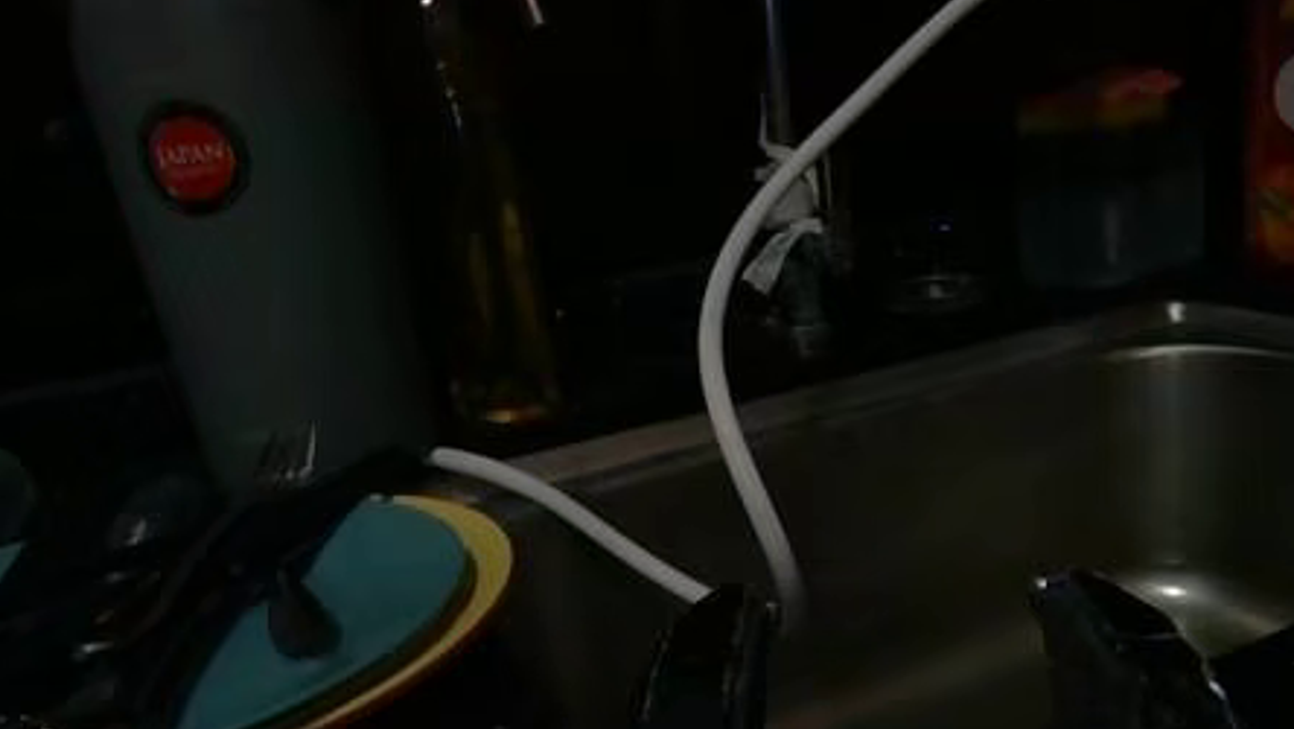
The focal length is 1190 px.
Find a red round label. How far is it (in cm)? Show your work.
Position in the image: (193, 161)
Endpoints: (193, 112), (193, 208)
Size in the image = 208 - 112 = 96 px
Physical size ≈ 4.0 cm
Depth = focal length × physical size / size in the image = 1190 × 4.0 / 96 = 49.6 cm
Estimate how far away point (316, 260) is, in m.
0.527
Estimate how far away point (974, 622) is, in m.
0.749
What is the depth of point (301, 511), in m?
0.430
